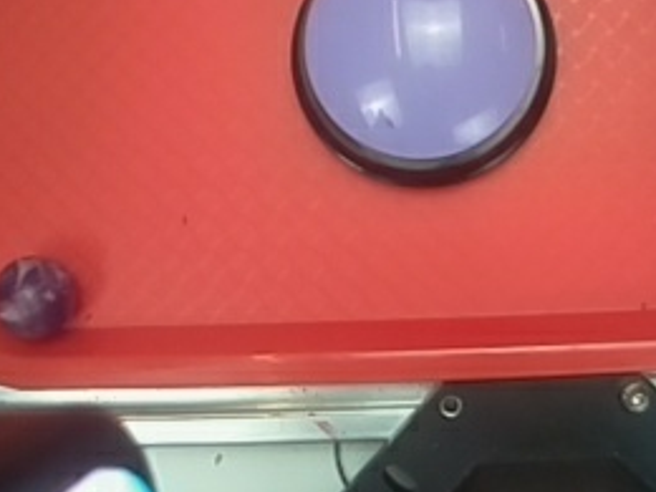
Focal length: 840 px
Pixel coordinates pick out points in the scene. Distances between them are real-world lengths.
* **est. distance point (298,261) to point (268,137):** 0.043 m
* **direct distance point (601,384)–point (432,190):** 0.084 m
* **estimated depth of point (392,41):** 0.248 m
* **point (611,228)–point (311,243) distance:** 0.101 m
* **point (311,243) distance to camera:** 0.287 m
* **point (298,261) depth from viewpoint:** 0.288 m
